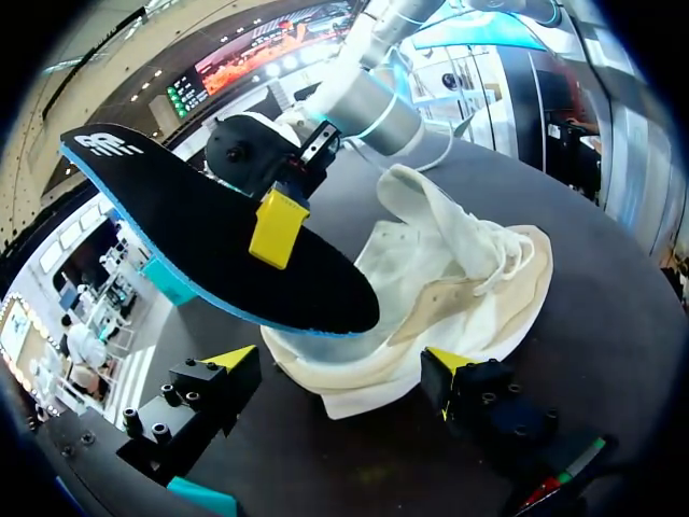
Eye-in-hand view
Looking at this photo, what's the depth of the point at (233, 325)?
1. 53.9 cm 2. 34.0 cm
2. 34.0 cm
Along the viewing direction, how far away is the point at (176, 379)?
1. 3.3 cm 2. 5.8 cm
2. 5.8 cm
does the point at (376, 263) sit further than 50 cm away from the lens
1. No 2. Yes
1. No
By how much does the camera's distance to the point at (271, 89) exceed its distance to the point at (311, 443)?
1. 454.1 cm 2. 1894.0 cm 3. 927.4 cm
1. 454.1 cm
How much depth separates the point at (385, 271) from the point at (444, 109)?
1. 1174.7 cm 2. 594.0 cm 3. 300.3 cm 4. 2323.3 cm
3. 300.3 cm
